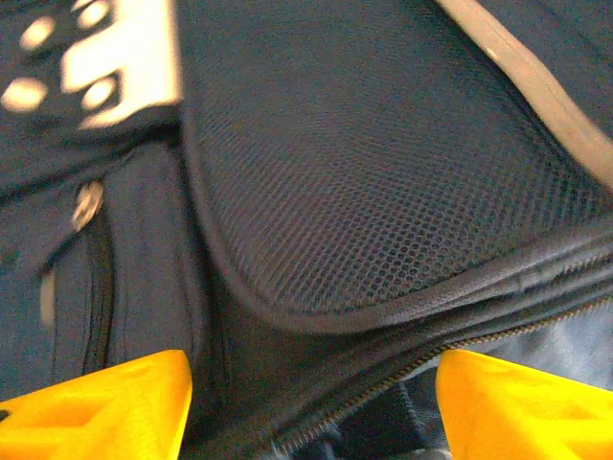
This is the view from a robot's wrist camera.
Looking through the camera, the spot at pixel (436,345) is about 9.4 centimetres away.
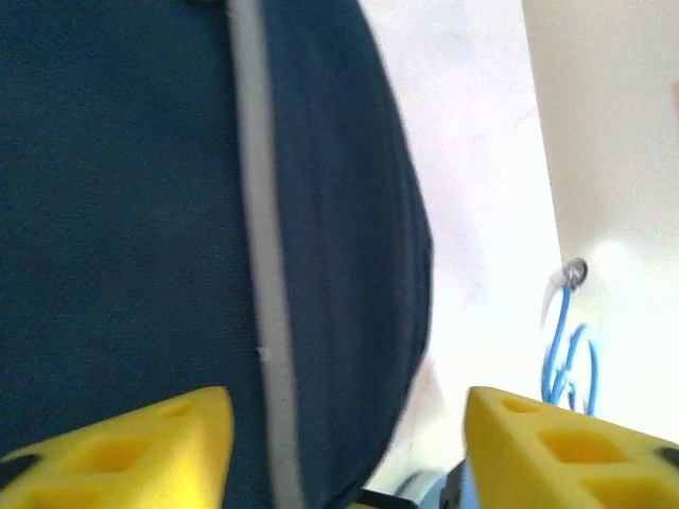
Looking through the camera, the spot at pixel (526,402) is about 8.1 centimetres away.
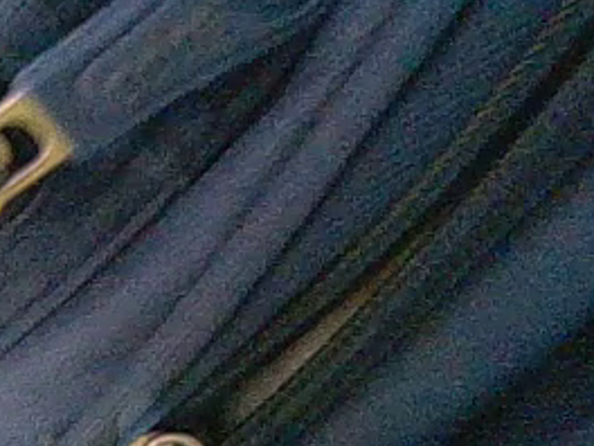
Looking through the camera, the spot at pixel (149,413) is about 9.1 centimetres away.
